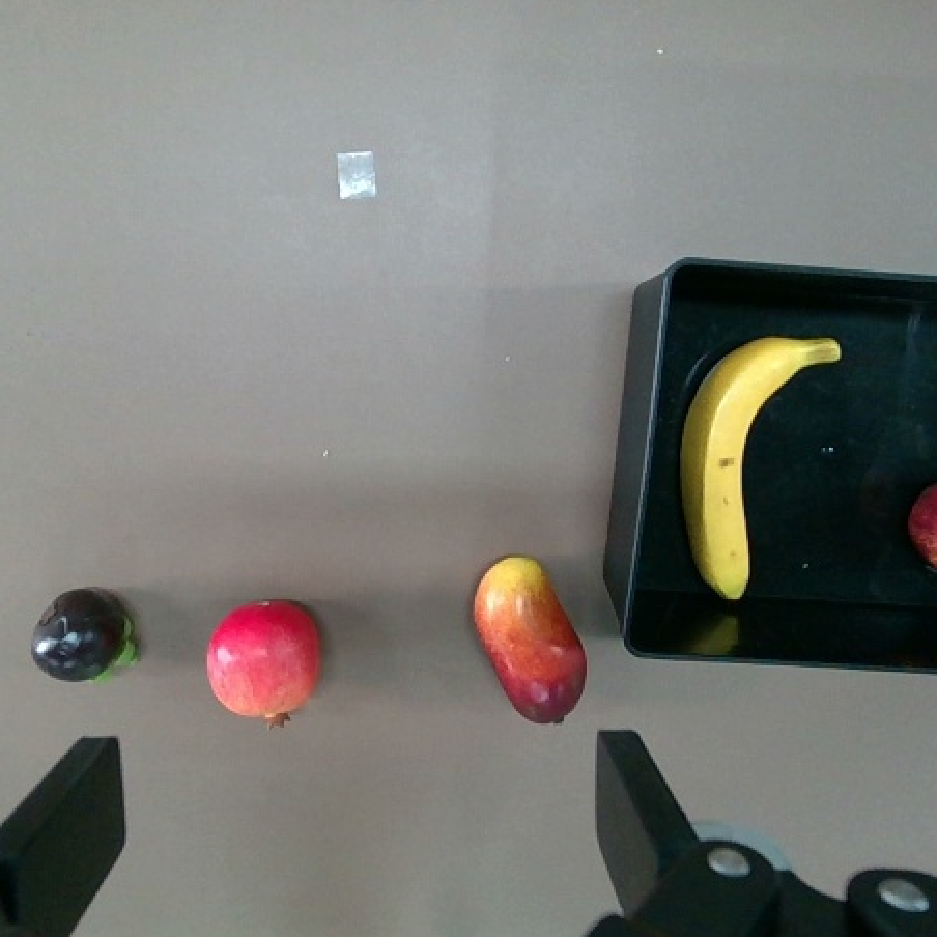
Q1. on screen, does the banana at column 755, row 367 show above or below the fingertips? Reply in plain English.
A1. The banana at column 755, row 367 appears above the fingertips in the picture.

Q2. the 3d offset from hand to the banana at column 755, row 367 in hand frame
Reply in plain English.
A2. 23.4 cm right, 8.3 cm up and 37.3 cm forward, relative to the hand.

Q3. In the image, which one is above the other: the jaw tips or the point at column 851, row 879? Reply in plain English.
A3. In the image, the jaw tips are above the point at column 851, row 879.

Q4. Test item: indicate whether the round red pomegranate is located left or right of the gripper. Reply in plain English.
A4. left

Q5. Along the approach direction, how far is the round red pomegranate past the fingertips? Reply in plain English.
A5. Around 35.6 cm forward.

